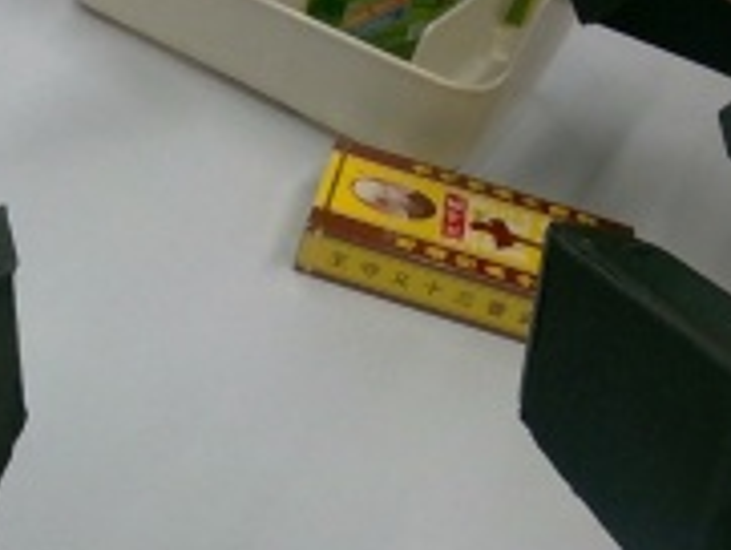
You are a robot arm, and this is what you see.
Q1. Find the distance between pixel (268,329) and the tray located at (272,34). Use centimeters. Round it.
A1. 14 cm

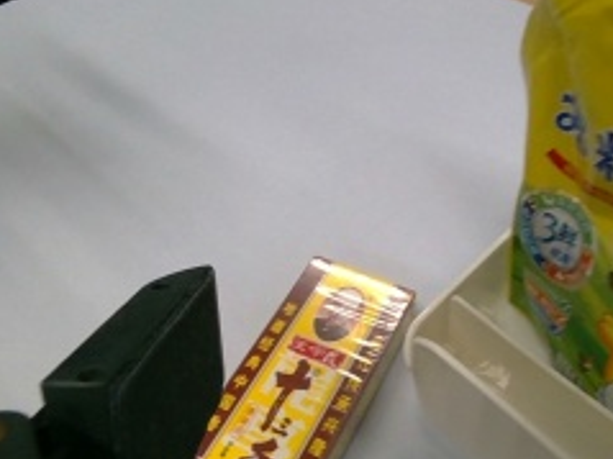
Q2. Find the distance between pixel (437,11) and the box located at (309,383). Use centimeters. Round it.
A2. 37 cm

